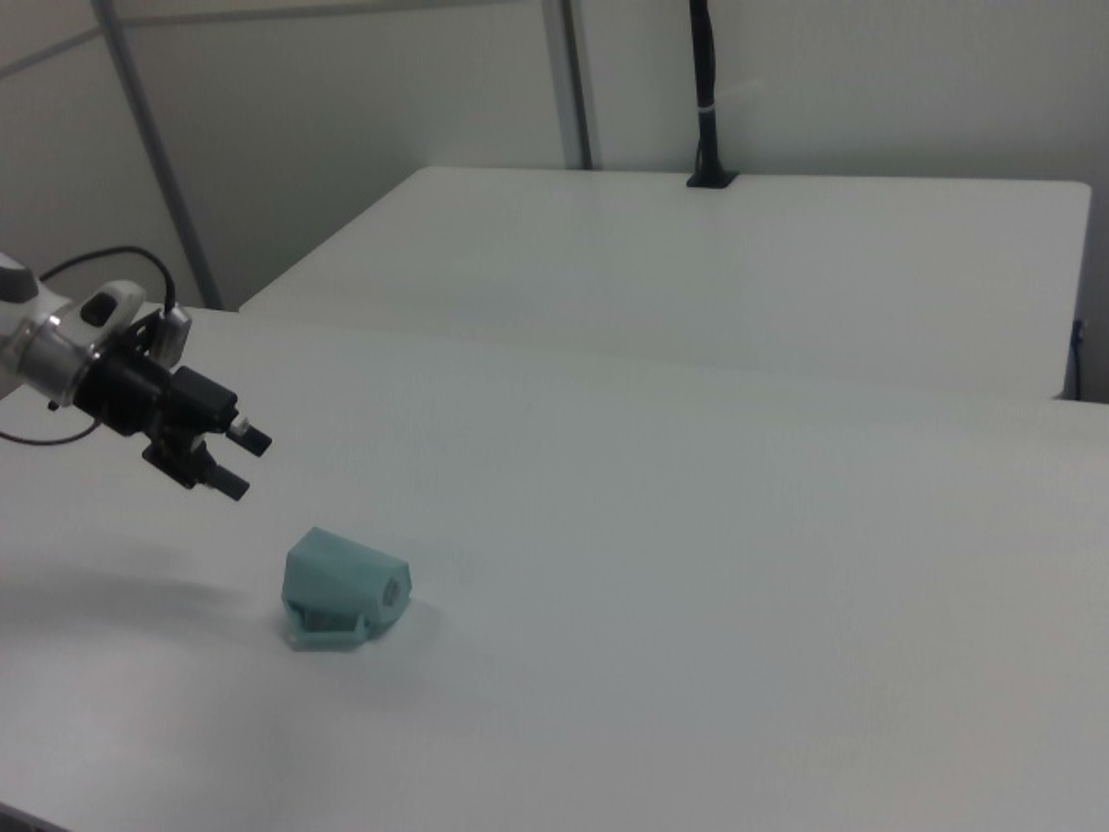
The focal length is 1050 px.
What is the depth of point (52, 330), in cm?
95.1
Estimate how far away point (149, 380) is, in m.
0.97
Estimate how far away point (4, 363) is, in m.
0.96
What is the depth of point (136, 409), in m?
0.97
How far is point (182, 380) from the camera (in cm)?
95.4
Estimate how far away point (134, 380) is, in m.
0.97
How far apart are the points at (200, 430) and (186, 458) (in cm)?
6.4
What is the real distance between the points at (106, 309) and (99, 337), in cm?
2.6
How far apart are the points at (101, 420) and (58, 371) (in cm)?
6.0
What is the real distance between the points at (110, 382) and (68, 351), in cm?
4.5
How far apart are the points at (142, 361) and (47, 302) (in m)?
0.10
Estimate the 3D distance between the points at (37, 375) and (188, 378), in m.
0.14
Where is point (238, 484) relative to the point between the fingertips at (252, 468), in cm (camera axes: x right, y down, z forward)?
-2.3, 1.7, 3.3
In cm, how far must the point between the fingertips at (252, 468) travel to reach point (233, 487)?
4.4
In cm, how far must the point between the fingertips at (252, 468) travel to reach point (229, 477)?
4.7
